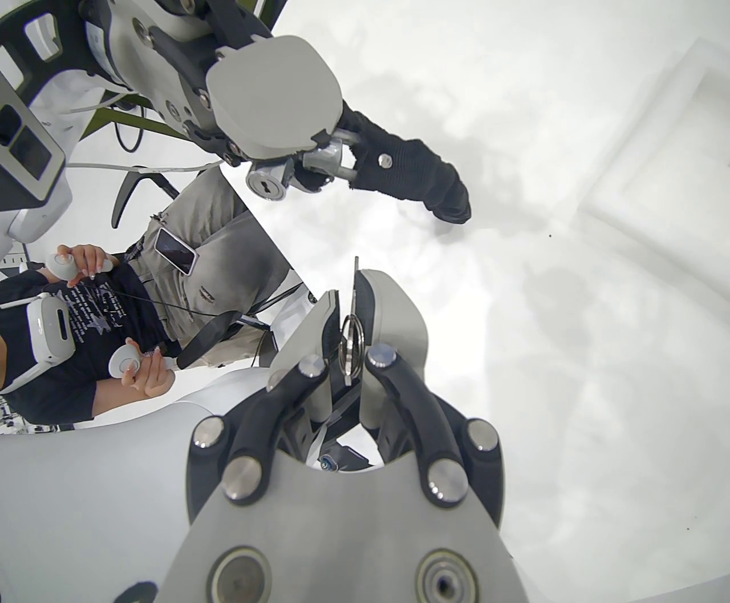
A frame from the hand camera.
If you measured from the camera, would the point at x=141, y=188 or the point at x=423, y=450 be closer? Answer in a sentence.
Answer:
Looking at the point at x=141, y=188 and the point at x=423, y=450, the camera sits closer to the point at x=423, y=450.
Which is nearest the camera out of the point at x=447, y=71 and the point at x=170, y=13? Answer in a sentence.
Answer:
Looking at the point at x=447, y=71 and the point at x=170, y=13, the camera sits closer to the point at x=170, y=13.
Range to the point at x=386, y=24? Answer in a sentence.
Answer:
In this image, the depth of the point at x=386, y=24 is roughly 34.7 cm.
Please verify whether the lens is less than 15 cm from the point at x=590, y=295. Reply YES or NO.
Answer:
NO
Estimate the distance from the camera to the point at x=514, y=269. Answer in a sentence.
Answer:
Relative to the camera, the point at x=514, y=269 sits at a depth of 31.9 cm.
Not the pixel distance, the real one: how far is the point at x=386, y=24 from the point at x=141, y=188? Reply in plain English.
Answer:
Straight-line distance, the point at x=386, y=24 to the point at x=141, y=188: 217.1 cm.
